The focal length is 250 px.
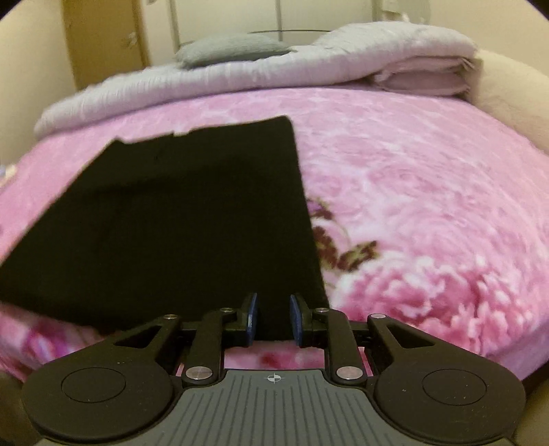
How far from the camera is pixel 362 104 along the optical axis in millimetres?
591

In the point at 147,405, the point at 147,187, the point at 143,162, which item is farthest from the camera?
the point at 143,162

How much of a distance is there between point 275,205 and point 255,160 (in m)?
0.102

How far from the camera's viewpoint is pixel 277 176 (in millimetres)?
292

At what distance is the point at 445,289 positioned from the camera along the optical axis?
0.570 feet

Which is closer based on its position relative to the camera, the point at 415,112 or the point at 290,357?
the point at 290,357

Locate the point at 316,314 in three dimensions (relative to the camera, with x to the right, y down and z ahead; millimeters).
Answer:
(17, 30, 97)

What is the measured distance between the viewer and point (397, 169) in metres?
0.321

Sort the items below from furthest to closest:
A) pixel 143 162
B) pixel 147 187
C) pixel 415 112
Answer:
1. pixel 415 112
2. pixel 143 162
3. pixel 147 187

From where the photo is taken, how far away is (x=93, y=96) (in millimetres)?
722

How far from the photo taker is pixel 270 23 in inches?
61.93

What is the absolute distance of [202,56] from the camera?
2.302 ft

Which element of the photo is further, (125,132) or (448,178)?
(125,132)

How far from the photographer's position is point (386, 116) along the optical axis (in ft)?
1.709

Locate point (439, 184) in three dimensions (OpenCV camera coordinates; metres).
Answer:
(0.224, -0.072, 0.289)

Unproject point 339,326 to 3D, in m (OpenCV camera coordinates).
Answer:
(0.023, 0.031, 0.083)

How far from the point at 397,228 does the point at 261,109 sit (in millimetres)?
502

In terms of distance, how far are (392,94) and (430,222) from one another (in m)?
0.695

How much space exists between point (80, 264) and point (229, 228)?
5.67 inches

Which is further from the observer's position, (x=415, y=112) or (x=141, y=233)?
(x=415, y=112)

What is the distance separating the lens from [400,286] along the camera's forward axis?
0.596 feet

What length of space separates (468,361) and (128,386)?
9.0cm

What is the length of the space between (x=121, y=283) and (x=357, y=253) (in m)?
0.192
